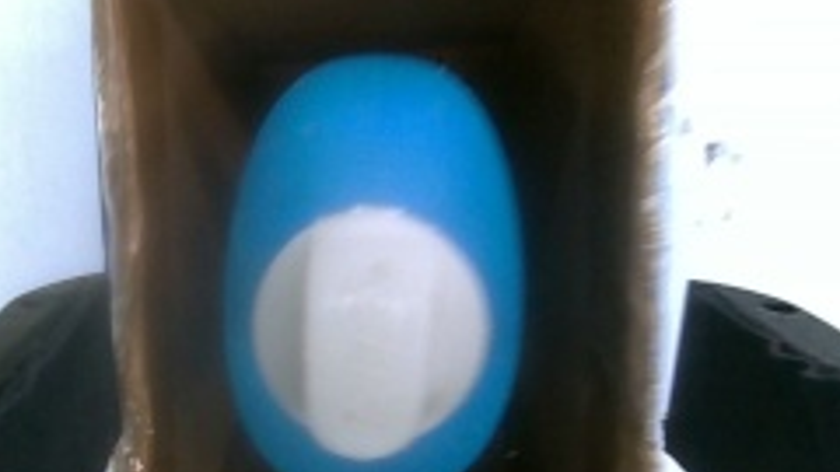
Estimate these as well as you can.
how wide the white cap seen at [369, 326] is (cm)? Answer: About 3.2 cm.
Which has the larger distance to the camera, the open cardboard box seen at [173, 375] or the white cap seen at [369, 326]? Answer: The open cardboard box.
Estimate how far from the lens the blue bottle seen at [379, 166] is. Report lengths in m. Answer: About 0.115 m.
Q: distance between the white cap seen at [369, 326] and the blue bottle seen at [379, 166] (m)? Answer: About 0.028 m.
